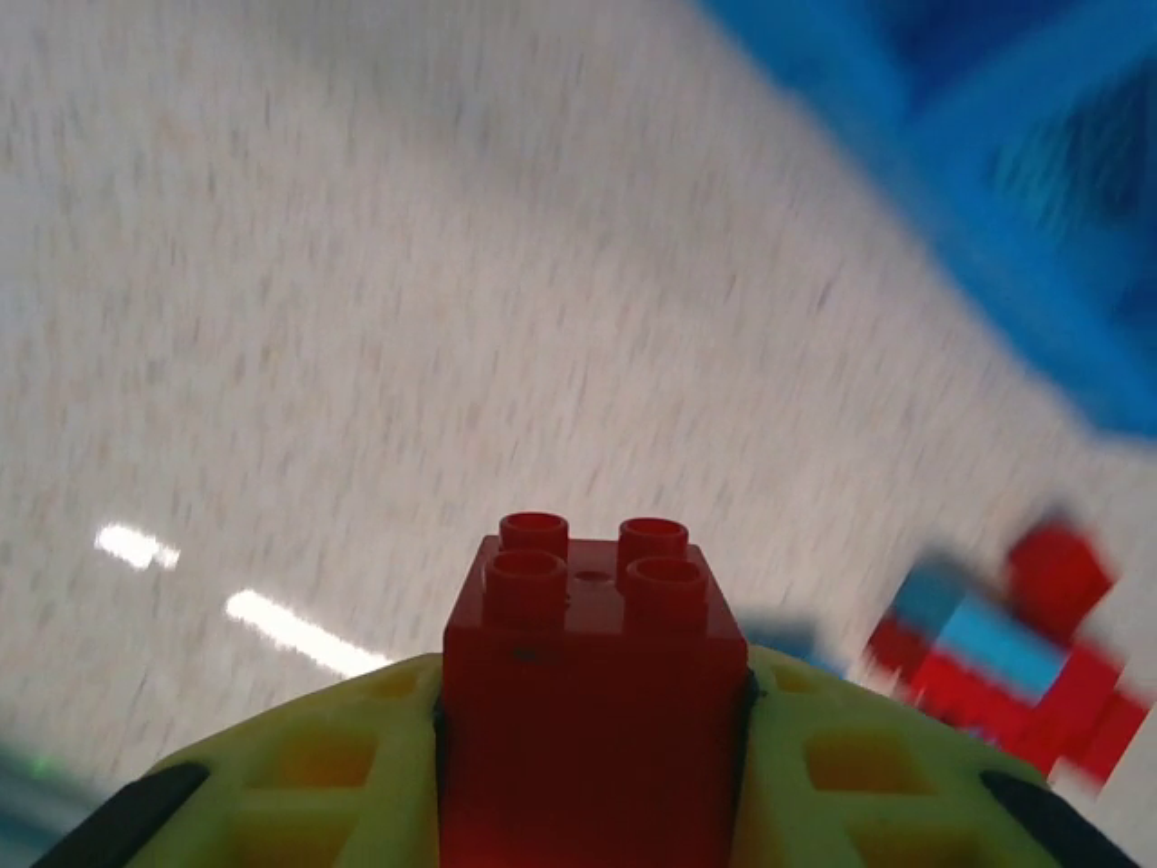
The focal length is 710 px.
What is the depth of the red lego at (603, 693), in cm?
7.6
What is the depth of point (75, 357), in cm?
22.6
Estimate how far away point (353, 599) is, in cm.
25.6
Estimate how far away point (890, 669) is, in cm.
29.1
